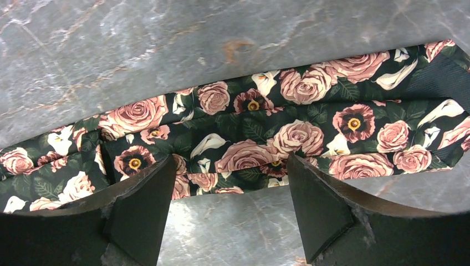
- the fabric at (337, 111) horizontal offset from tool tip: 0.063 metres right
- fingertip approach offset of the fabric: 0.019 metres
